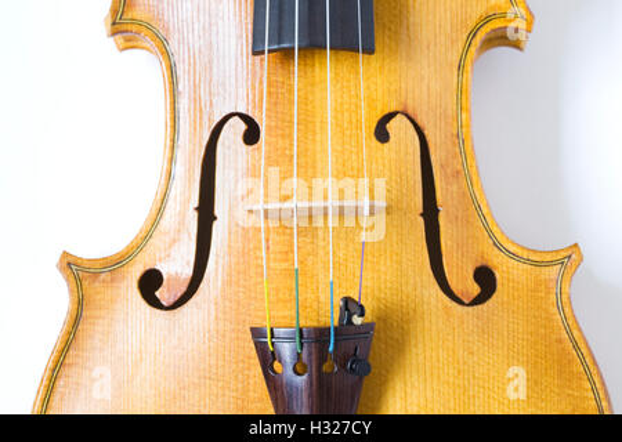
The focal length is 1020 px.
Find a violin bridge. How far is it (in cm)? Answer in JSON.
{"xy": [317, 209], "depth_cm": 32.2}
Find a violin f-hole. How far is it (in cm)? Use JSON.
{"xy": [203, 218], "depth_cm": 33.0}
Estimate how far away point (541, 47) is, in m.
0.409
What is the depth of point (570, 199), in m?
0.401
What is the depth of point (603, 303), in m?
0.398
